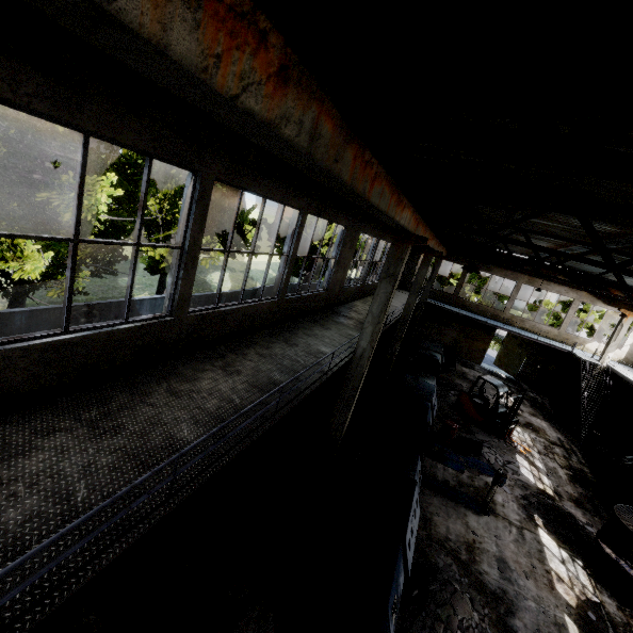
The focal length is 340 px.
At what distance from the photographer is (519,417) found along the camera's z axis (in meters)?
20.7

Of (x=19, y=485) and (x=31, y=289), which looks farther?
(x=31, y=289)

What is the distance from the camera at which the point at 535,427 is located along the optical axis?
19836 millimetres

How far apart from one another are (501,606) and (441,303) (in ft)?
77.6

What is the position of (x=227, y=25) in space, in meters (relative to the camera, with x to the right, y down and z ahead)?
(-0.41, -1.33, 1.55)

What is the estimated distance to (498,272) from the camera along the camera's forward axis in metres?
27.9

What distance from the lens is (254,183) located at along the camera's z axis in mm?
7032

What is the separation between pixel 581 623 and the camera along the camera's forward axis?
8.54 metres

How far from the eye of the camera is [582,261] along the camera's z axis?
8.27 m

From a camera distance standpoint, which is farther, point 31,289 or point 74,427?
point 31,289

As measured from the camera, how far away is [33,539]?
9.78ft

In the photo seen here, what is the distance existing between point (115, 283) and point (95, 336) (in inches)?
851

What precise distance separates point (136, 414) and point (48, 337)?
1540mm

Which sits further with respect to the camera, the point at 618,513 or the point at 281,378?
the point at 618,513

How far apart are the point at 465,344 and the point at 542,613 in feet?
75.9

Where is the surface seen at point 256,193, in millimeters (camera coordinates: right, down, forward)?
(-1301, -2647, 7329)

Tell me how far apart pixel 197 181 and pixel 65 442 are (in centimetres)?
426

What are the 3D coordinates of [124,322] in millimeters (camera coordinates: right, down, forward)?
(-3084, 97, 5421)

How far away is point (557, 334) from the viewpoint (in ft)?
88.4

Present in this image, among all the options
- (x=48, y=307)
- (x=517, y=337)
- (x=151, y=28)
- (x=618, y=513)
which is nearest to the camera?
(x=151, y=28)

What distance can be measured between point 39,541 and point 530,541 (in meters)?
13.0

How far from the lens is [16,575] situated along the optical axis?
270cm

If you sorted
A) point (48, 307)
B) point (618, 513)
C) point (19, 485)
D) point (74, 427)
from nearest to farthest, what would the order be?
point (19, 485)
point (74, 427)
point (48, 307)
point (618, 513)
